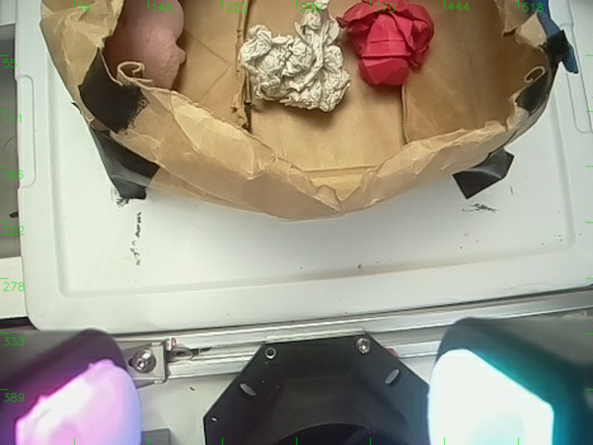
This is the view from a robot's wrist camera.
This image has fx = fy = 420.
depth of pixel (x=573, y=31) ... 30.3 centimetres.
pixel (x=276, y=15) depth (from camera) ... 28.9 centimetres.
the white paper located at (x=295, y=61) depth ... 24.4 centimetres.
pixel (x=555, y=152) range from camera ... 29.1 centimetres.
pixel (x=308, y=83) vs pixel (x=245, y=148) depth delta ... 9.0 centimetres.
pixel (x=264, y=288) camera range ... 28.1 centimetres.
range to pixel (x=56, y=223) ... 28.0 centimetres.
